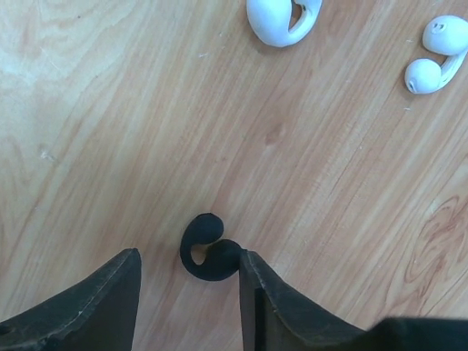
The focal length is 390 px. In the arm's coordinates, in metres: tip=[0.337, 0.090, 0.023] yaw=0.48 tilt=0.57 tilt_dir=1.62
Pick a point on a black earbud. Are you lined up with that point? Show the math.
Black earbud: at (204, 231)
Spot straight below the gripper: (179, 252)
Gap right in the picture ≈ 0.011 m
Gap up in the picture ≈ 0.008 m
Picture right, in the arm's axes = (cos(yaw), sin(yaw)) = (cos(0.48), sin(0.48)) = (0.887, 0.462)
Picture up, in the arm's axes = (-sin(yaw), cos(yaw)) = (-0.462, 0.887)
Move = gap right × picture right + gap up × picture up = 0.011 × (0.887, 0.462) + 0.008 × (-0.462, 0.887) = (0.006, 0.012) m
Target = tip + move = (0.337, 0.090) + (0.006, 0.012) = (0.343, 0.102) m
Length of the move = √(0.006² + 0.012²) = 0.013 m
Lined up (within 0.02 m)? 0.013 < 0.02, so yes
